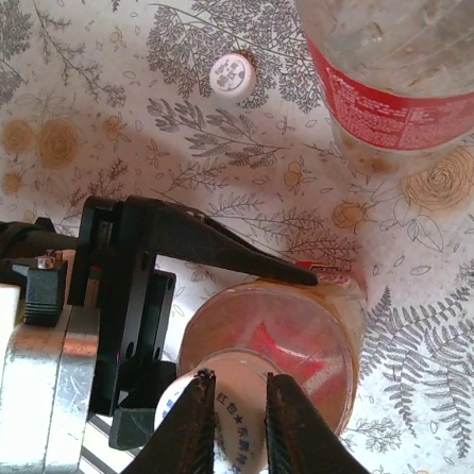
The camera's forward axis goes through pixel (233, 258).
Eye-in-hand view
so where's the red label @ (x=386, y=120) relative to the camera? x, y, z please, in millimeters, axes x right, y down, z forward.

45, -41, 122

